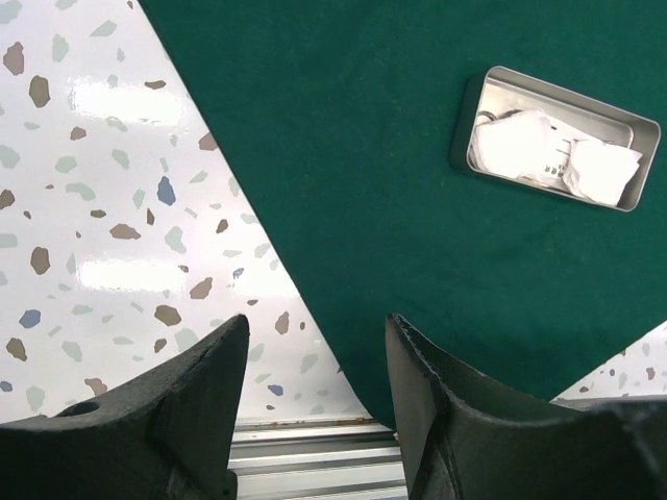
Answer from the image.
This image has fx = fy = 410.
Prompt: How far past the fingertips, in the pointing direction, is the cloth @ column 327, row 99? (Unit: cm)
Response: About 23.0 centimeters.

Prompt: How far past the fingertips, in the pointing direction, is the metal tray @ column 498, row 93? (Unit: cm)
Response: About 26.8 centimeters.

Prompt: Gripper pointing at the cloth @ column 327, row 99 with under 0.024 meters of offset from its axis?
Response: No.

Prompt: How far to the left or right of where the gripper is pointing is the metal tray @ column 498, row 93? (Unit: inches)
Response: 6.0 inches right.

